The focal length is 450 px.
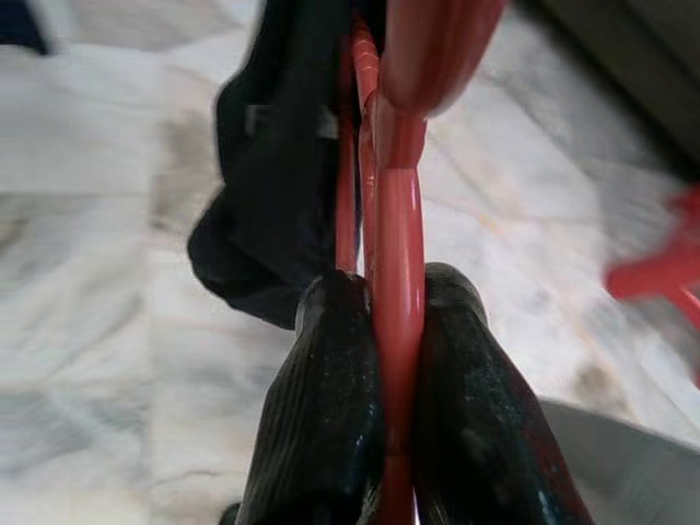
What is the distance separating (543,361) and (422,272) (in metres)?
0.876

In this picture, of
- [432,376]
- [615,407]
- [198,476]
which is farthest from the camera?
[615,407]

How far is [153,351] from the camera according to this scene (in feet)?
2.287

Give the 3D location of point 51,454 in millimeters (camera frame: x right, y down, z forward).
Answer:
(-434, 277, 625)

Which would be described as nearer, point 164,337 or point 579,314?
point 164,337

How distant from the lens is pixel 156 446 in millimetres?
660

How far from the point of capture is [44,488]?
612 mm

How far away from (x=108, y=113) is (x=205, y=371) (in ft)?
1.697

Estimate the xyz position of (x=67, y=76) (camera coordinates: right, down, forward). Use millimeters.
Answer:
(-542, -347, 822)

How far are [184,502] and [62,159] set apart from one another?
0.631 m

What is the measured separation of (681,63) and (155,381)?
3.802 ft

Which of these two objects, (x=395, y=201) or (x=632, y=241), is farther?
(x=632, y=241)

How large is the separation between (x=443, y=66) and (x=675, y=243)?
3.658 feet

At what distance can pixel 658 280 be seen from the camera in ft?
2.702

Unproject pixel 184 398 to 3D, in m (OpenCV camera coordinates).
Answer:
(-0.268, 0.216, 0.686)

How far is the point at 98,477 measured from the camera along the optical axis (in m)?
0.631

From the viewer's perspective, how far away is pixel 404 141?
0.066 metres

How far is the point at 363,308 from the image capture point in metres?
0.073

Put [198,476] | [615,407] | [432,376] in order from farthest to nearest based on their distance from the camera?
1. [615,407]
2. [198,476]
3. [432,376]

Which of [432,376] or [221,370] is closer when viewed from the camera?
[432,376]

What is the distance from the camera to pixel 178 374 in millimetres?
694

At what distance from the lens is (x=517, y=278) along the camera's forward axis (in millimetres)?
893

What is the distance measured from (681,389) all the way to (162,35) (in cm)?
126.8
